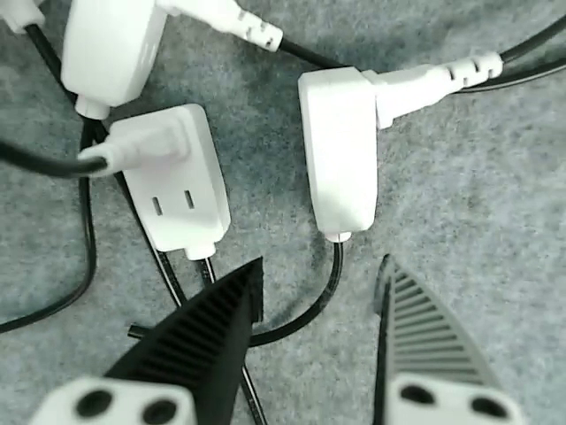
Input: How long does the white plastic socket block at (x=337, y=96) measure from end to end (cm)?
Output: Probably 5.0 cm.
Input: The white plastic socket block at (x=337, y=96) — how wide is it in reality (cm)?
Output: 2.0 cm or so.
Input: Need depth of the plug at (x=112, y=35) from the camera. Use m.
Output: Roughly 0.113 m.
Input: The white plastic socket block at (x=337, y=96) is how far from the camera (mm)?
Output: The white plastic socket block at (x=337, y=96) sits about 111 mm away.
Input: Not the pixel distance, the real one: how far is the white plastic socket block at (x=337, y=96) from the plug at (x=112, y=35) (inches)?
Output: Looks like 2.6 in.
